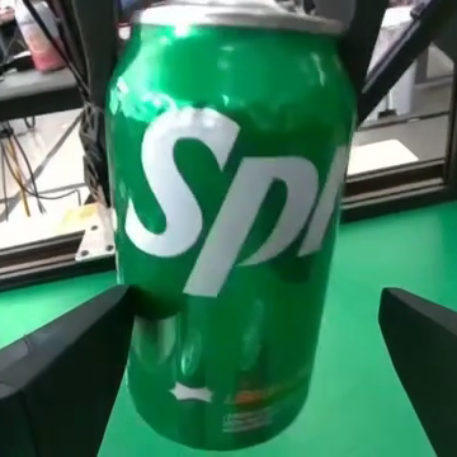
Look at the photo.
> In tool terms, how much left/right and up/down until the tool tip points at the can at (230, 217) (centimetres)?
left 0.8 / up 2.9
> Tell me the distance from the camera to the can at (230, 217). [centimetres]
8.6
